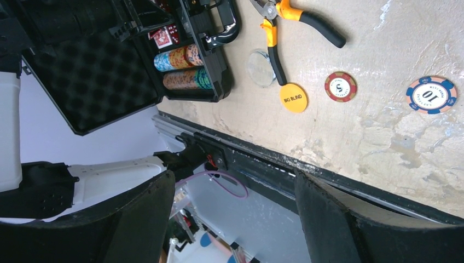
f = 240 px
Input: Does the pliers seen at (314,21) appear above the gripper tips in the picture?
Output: yes
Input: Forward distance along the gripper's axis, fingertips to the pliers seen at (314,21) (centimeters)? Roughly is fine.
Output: 19 cm
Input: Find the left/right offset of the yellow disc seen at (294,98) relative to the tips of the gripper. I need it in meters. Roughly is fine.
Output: 0.09 m right
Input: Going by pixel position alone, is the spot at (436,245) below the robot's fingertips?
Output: yes
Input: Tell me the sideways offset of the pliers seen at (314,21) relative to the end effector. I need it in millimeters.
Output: 90 mm right
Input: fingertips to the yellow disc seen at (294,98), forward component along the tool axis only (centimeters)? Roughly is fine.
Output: 20 cm
